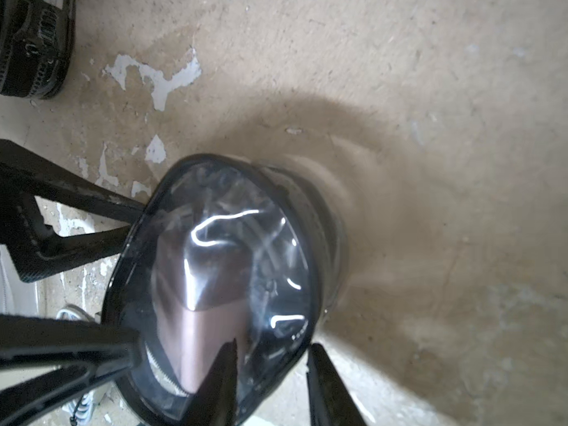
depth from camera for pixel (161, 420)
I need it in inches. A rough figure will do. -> 4 in
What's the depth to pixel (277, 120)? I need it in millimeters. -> 114 mm
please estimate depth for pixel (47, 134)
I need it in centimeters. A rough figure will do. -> 18 cm
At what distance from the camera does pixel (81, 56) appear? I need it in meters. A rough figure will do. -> 0.16 m
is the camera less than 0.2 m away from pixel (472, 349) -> yes
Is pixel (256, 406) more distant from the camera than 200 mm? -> no
